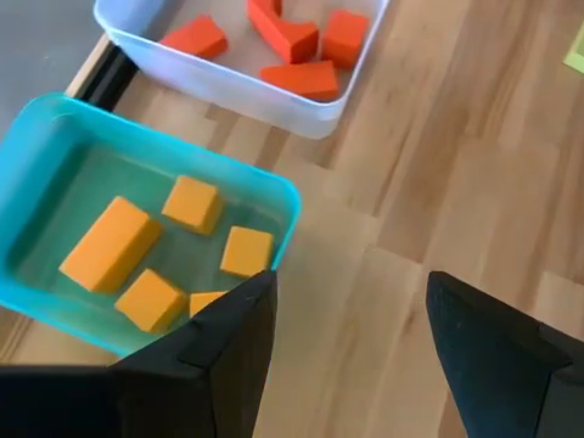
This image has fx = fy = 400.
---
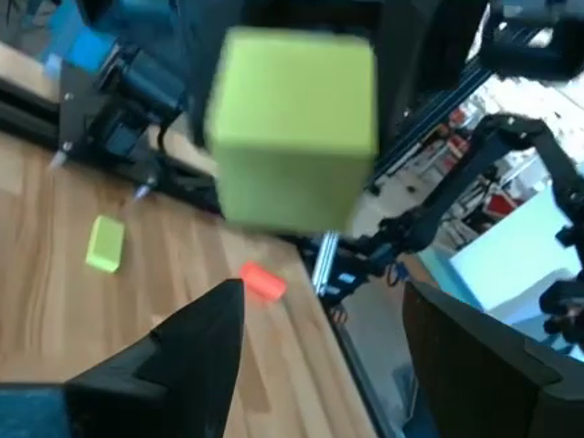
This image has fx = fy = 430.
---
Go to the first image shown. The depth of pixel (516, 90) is 327 mm.
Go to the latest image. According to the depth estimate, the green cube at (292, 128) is 87 mm from the camera.
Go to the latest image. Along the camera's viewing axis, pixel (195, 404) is 65 mm out.
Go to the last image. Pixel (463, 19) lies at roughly 177 mm from the camera.
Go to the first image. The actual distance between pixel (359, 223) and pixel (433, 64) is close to 162 mm.
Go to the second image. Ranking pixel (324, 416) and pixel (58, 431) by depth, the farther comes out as pixel (324, 416).
